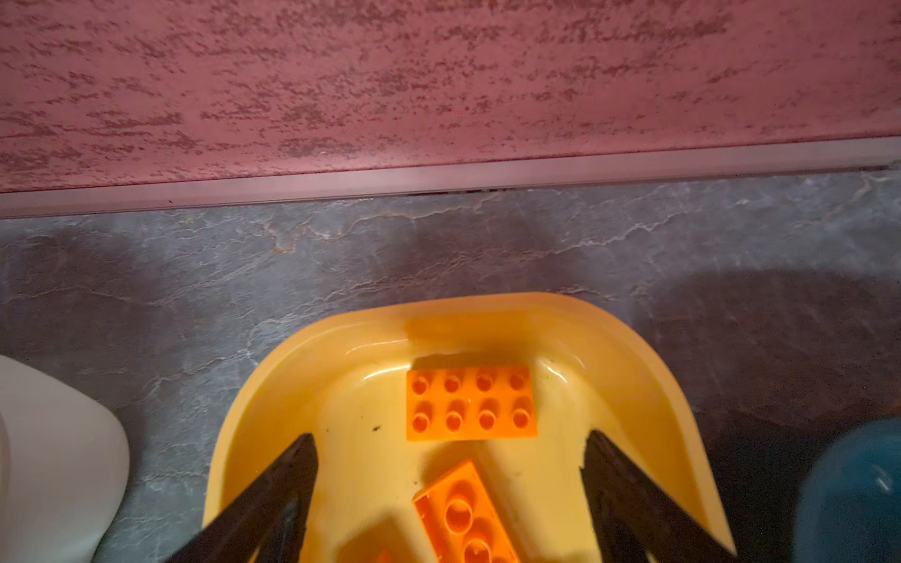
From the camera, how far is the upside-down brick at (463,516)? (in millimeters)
Around 139 millimeters

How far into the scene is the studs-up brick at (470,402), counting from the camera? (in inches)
Around 6.2 inches

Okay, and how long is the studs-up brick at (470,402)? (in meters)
Around 0.063 meters

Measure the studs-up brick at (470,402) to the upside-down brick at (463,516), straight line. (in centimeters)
Around 4.4 centimeters

